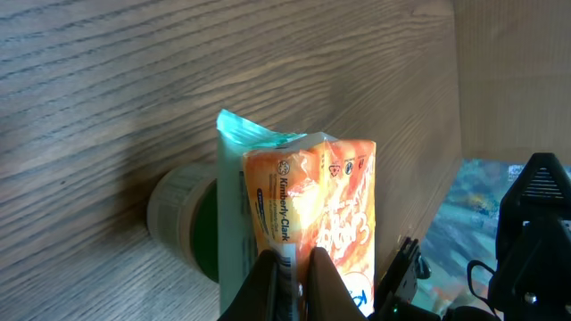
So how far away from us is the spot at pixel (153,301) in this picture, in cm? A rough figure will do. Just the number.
19
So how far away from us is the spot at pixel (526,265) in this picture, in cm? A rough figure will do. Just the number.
21
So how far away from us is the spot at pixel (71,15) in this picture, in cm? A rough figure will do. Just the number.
15
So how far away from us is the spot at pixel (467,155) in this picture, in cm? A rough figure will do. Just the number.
76
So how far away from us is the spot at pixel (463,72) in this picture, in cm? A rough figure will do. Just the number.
69
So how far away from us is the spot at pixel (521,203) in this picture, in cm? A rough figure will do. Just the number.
27
